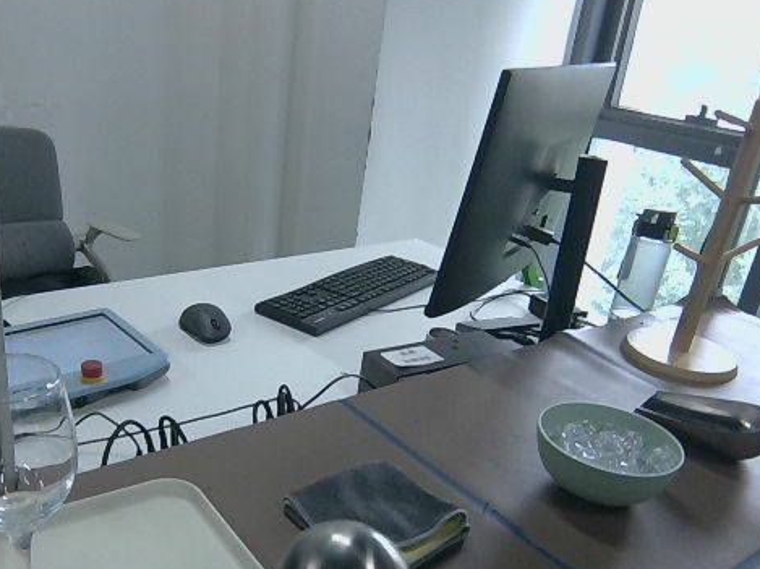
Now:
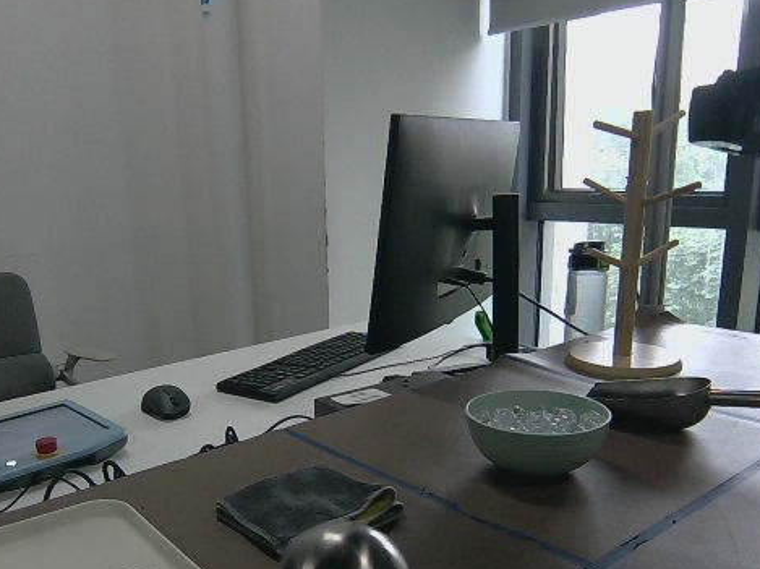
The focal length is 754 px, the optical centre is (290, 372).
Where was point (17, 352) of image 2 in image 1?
[38, 217]
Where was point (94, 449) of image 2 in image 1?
[138, 377]
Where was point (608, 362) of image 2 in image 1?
[664, 356]
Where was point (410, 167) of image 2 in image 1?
[509, 125]
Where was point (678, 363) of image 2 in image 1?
[734, 370]
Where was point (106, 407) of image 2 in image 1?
[143, 319]
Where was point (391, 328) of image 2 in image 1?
[454, 289]
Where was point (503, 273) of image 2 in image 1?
[572, 241]
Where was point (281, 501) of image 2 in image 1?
[350, 507]
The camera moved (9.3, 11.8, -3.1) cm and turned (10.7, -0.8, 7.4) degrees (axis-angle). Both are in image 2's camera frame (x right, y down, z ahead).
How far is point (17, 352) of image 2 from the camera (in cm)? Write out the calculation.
In image 1: (38, 217)
Lens distortion: small
Corrected for the turn = (38, 217) rotated by (-10.7, 0.8, -7.4) degrees = (45, 392)
Parallax in y = 392 − 352 = 40 px
Pixels from centre = 392 − 372 = 20 px
Depth = (focal length × move down − pixels from centre × move ahead) ÷ parallax = (754 × 11.8 − 20 × (-3.1)) ÷ 40 = (8897.2 − (-62)) ÷ 40 = 8959.2 ÷ 40 = 224.0 cm
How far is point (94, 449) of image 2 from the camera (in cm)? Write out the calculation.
In image 1: (138, 377)
Lens distortion: small
Corrected for the turn = (138, 377) rotated by (-10.7, 0.8, -7.4) degrees = (157, 539)
Parallax in y = 539 − 449 = 90 px
Pixels from centre = 539 − 372 = 167 px
Depth = (focal length × move down − pixels from centre × move ahead) ÷ parallax = (754 × 11.8 − 167 × (-3.1)) ÷ 90 = (8897.2 − (-517.7)) ÷ 90 = 9414.9 ÷ 90 = 104.6 cm
